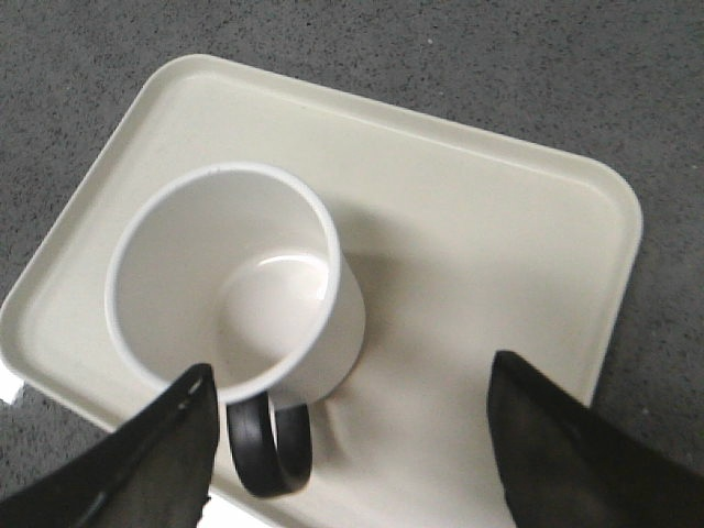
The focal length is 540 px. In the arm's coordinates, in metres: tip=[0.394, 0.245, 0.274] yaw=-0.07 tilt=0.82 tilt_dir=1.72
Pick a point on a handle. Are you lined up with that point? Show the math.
Handle: pixel (270, 450)
Going straight down, the gripper lands at: (434, 454)
Error right in the image ≈ -0.050 m
Error up in the image ≈ -0.002 m
Image right, in the arm's axes = (cos(yaw), sin(yaw)) = (cos(-0.07), sin(-0.07)) = (0.998, -0.070)
Image up, in the arm's axes = (-sin(yaw), cos(yaw)) = (0.070, 0.998)
Move = error right × image right + error up × image up = -0.050 × (0.998, -0.070) + (-0.002) × (0.070, 0.998) = (-0.050, 0.002) m
New position = tip + move = (0.394, 0.245) + (-0.050, 0.002) = (0.344, 0.247) m
Length of the move = √((-0.050)² + 0.002²) = 0.050 m
Lined up (within 0.02 m)? 0.050 ≥ 0.02, so no
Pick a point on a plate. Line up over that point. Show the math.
Plate: pixel (472, 253)
Going straight down, the gripper lands at: (434, 454)
Error right in the image ≈ 0.027 m
Error up in the image ≈ 0.096 m
Image right, in the arm's axes = (cos(yaw), sin(yaw)) = (cos(-0.07), sin(-0.07)) = (0.998, -0.070)
Image up, in the arm's axes = (-sin(yaw), cos(yaw)) = (0.070, 0.998)
Move = error right × image right + error up × image up = 0.027 × (0.998, -0.070) + 0.096 × (0.070, 0.998) = (0.034, 0.094) m
New position = tip + move = (0.394, 0.245) + (0.034, 0.094) = (0.428, 0.339) m
Length of the move = √(0.034² + 0.094²) = 0.100 m
Lined up before the move (within 0.02 m)? 0.100 ≥ 0.02, so no
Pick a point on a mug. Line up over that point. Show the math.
Mug: pixel (220, 274)
Going straight down, the gripper lands at: (434, 454)
Error right in the image ≈ -0.104 m
Error up in the image ≈ 0.091 m
Image right, in the arm's axes = (cos(yaw), sin(yaw)) = (cos(-0.07), sin(-0.07)) = (0.998, -0.070)
Image up, in the arm's axes = (-sin(yaw), cos(yaw)) = (0.070, 0.998)
Move = error right × image right + error up × image up = -0.104 × (0.998, -0.070) + 0.091 × (0.070, 0.998) = (-0.097, 0.098) m
New position = tip + move = (0.394, 0.245) + (-0.097, 0.098) = (0.297, 0.343) m
Length of the move = √((-0.097)² + 0.098²) = 0.138 m
Lined up before the move (within 0.02 m)? 0.138 ≥ 0.02, so no
